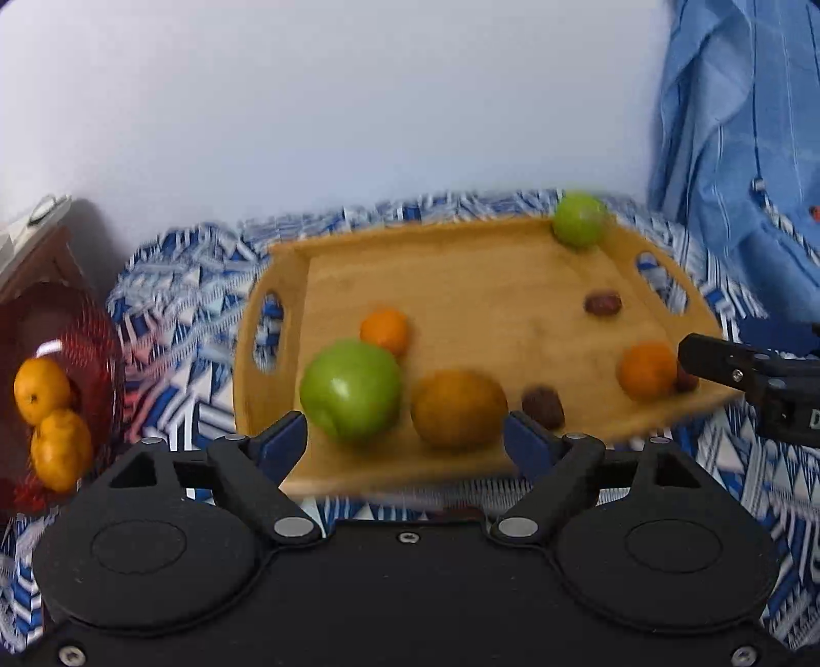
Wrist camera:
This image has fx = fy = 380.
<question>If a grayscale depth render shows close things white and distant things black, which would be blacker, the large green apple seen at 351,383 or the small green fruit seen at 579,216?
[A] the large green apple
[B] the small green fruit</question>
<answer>B</answer>
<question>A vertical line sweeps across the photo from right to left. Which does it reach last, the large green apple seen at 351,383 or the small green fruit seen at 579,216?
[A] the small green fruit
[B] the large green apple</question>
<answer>B</answer>
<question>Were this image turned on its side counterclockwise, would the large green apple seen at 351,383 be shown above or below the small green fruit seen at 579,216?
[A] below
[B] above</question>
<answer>A</answer>
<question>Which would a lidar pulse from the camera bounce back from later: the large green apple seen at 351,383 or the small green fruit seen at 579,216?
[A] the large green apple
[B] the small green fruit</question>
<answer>B</answer>
